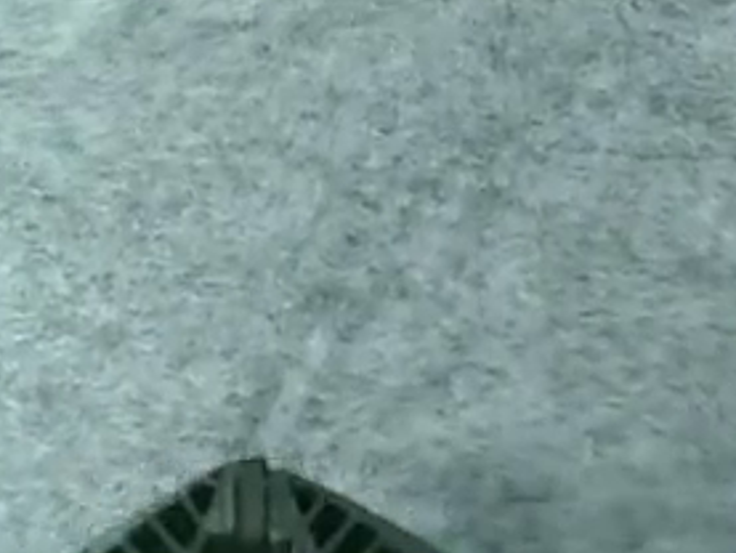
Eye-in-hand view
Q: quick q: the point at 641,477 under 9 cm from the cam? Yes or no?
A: no
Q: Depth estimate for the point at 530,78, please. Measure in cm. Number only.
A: 21.9
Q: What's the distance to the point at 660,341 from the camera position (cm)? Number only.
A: 19.4
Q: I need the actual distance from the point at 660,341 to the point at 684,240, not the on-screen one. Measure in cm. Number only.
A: 2.0
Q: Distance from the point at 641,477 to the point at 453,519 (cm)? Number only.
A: 3.0
